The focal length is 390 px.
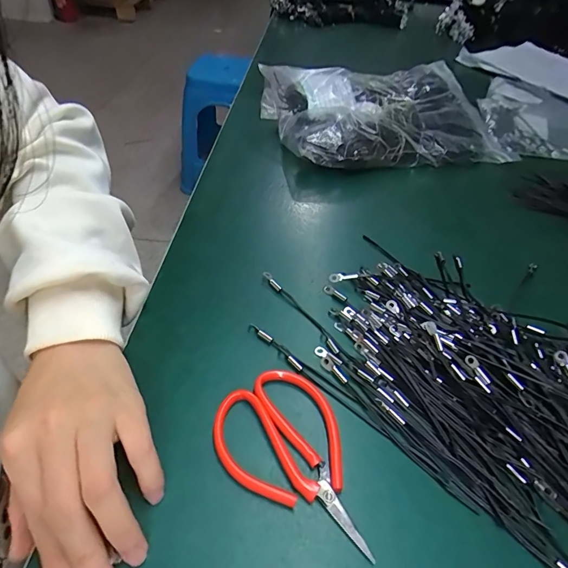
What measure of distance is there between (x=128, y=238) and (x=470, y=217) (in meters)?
0.40

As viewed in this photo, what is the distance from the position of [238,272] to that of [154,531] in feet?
0.65

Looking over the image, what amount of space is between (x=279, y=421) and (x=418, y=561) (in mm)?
102

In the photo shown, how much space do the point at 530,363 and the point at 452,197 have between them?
0.914ft

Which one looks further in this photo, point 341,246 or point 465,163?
point 465,163

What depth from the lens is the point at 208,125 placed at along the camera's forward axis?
5.022 ft

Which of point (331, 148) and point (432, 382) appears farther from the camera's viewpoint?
point (331, 148)

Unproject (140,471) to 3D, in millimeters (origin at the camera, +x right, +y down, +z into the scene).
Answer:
(-75, 98, 205)

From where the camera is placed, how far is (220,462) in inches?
9.02

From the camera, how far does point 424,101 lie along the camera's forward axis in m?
0.51

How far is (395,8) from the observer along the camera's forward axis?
905 mm

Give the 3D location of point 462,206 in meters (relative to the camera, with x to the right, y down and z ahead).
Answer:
(0.223, -0.097, 0.492)

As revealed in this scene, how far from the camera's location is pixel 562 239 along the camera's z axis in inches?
16.53

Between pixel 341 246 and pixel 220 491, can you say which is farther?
pixel 341 246

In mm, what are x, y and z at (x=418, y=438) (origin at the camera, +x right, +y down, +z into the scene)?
(84, 97, 246)

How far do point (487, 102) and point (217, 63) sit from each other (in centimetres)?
119.8

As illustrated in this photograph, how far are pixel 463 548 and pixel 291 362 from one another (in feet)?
0.46

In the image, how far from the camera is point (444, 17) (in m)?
0.92

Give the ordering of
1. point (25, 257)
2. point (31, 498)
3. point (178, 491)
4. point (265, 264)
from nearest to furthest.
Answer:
point (31, 498) < point (178, 491) < point (25, 257) < point (265, 264)

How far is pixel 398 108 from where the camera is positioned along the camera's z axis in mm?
493

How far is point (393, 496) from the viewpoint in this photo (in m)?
0.22

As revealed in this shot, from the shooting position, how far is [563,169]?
1.796 ft

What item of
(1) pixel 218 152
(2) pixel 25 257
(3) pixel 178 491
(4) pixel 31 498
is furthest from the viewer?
(1) pixel 218 152
